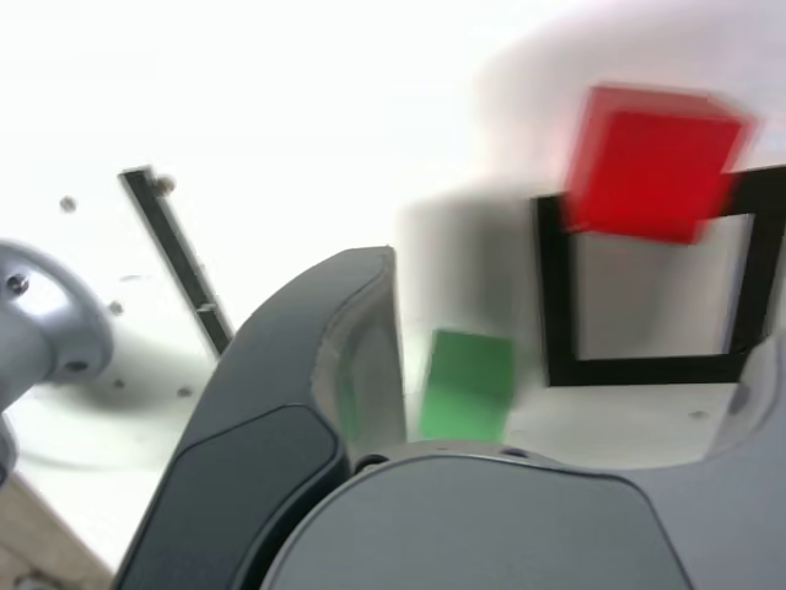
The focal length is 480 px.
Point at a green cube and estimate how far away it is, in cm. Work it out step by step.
Pixel: (467, 385)
Edge pixels: (425, 382), (512, 394)
Apparent size = sqrt((512 - 425)^2 + (394 - 382)^2) = 88 px
Actual size ≈ 3.8 cm
Distance = focal length * actual size / apparent size = 480 * 3.8 / 88 = 20.7 cm
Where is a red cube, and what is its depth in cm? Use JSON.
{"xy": [658, 160], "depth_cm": 14.3}
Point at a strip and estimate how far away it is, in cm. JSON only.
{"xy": [178, 258], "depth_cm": 25.4}
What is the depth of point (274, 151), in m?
0.209
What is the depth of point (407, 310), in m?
0.241
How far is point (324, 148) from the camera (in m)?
0.203
